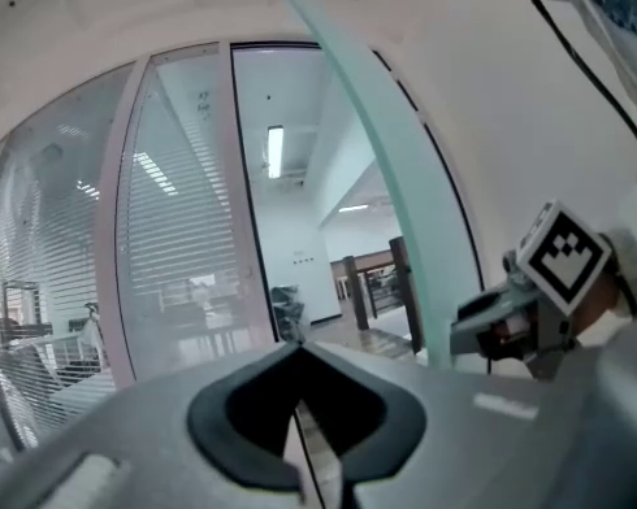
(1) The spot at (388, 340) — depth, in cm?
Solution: about 232.4 centimeters
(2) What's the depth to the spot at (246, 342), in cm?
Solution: about 45.0 centimeters
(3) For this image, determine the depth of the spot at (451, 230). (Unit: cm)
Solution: about 67.1 centimeters
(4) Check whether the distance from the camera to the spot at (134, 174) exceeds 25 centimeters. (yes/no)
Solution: yes
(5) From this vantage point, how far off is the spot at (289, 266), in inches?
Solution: about 140.5 inches
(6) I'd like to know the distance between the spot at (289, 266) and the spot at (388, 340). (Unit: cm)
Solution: about 206.6 centimeters
